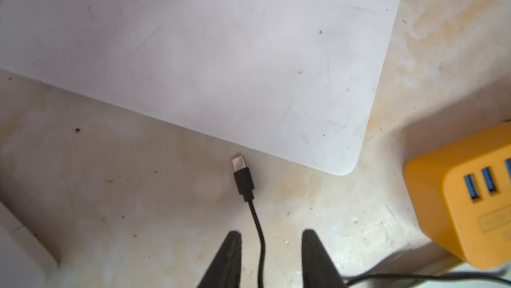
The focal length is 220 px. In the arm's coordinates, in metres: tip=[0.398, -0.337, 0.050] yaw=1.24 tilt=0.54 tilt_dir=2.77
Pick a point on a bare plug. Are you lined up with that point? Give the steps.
Bare plug: pixel (242, 173)
Spot straight below the gripper: (266, 210)
Gap right in the picture ≈ -0.014 m
Gap up in the picture ≈ 0.022 m
Picture right, in the arm's axes = (cos(yaw), sin(yaw)) = (cos(1.24), sin(1.24)) = (0.325, 0.946)
Picture up, in the arm's axes = (-sin(yaw), cos(yaw)) = (-0.946, 0.325)
Move = gap right × picture right + gap up × picture up = -0.014 × (0.325, 0.946) + 0.022 × (-0.946, 0.325) = (-0.025, -0.006) m
New position = tip + move = (0.398, -0.337) + (-0.025, -0.006) = (0.373, -0.343) m
Distance to move = √((-0.025)² + (-0.006)²) = 0.026 m
Lined up (within 0.02 m)? 0.026 ≥ 0.02, so no
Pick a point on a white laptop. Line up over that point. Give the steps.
White laptop: pixel (207, 41)
Spot straight below the gripper: (266, 210)
Gap right in the picture ≈ -0.033 m
Gap up in the picture ≈ 0.091 m
Picture right, in the arm's axes = (cos(yaw), sin(yaw)) = (cos(1.24), sin(1.24)) = (0.325, 0.946)
Picture up, in the arm's axes = (-sin(yaw), cos(yaw)) = (-0.946, 0.325)
Move = gap right × picture right + gap up × picture up = -0.033 × (0.325, 0.946) + 0.091 × (-0.946, 0.325) = (-0.097, -0.002) m
New position = tip + move = (0.398, -0.337) + (-0.097, -0.002) = (0.301, -0.339) m
Distance to move = √((-0.097)² + (-0.002)²) = 0.097 m
Already lined up (within 0.02 m)? 0.097 ≥ 0.02, so no
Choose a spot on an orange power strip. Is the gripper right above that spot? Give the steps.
Orange power strip: pixel (498, 202)
Spot straight below the gripper: (266, 210)
Gap right in the picture ≈ 0.112 m
Gap up in the picture ≈ 0.012 m
Picture right, in the arm's axes = (cos(yaw), sin(yaw)) = (cos(1.24), sin(1.24)) = (0.325, 0.946)
Picture up, in the arm's axes = (-sin(yaw), cos(yaw)) = (-0.946, 0.325)
Move = gap right × picture right + gap up × picture up = 0.112 × (0.325, 0.946) + 0.012 × (-0.946, 0.325) = (0.025, 0.110) m
New position = tip + move = (0.398, -0.337) + (0.025, 0.110) = (0.423, -0.227) m
Distance to move = √(0.025² + 0.110²) = 0.113 m
Lined up (within 0.02 m)? 0.113 ≥ 0.02, so no
